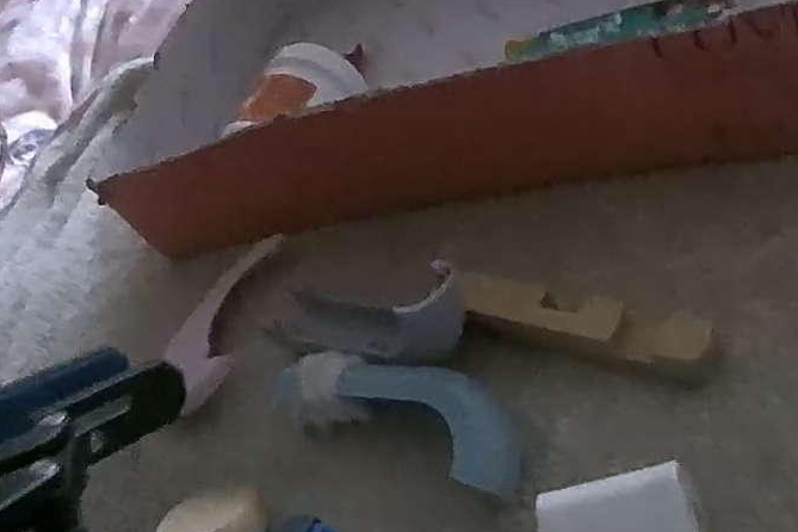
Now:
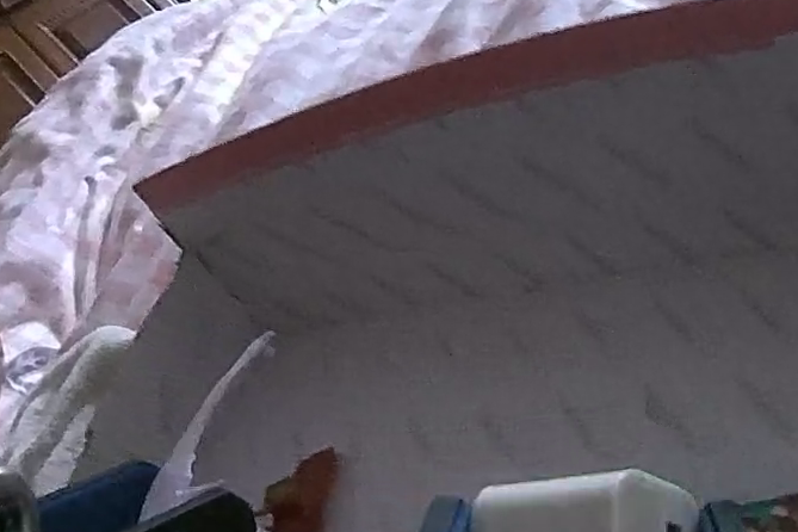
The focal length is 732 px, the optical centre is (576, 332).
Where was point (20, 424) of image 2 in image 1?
[37, 162]
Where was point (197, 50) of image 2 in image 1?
out of view
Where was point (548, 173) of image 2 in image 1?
out of view
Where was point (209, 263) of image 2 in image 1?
out of view
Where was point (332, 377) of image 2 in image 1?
[352, 22]
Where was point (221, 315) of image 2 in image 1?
out of view
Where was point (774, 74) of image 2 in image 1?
out of view
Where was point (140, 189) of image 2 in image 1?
out of view
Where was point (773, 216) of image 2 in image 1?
out of view
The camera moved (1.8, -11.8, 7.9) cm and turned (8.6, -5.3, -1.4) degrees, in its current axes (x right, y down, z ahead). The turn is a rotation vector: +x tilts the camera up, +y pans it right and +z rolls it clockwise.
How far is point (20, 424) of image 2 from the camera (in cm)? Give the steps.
Same point in image 1: (37, 162)
Lens distortion: too large to triangulate
Depth ≈ 35.1 cm
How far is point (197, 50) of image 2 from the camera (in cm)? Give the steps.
Same point in image 1: out of view, so can't triangulate
Depth ≈ 69.3 cm
